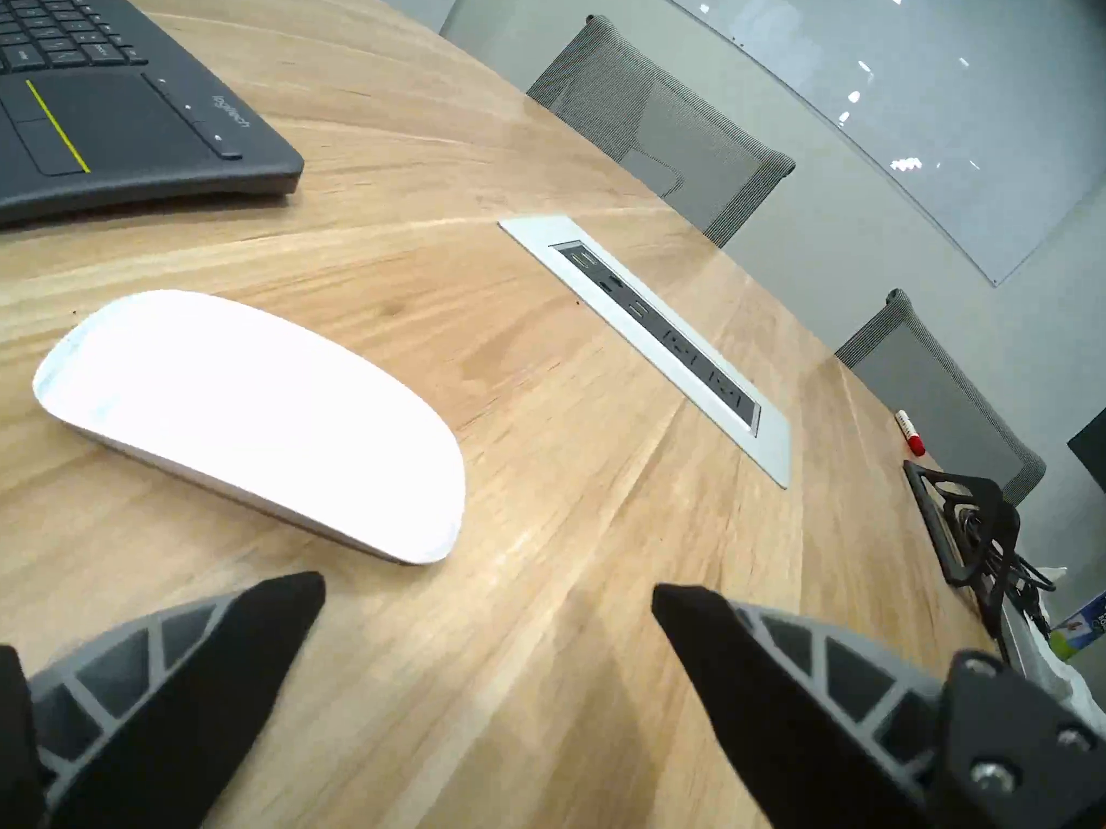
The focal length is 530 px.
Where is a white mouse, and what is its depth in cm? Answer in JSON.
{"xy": [206, 387], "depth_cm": 12.4}
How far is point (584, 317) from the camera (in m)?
0.311
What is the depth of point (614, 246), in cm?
45.0
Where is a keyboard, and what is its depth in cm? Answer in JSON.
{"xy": [51, 99], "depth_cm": 15.7}
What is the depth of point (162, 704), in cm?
6.5
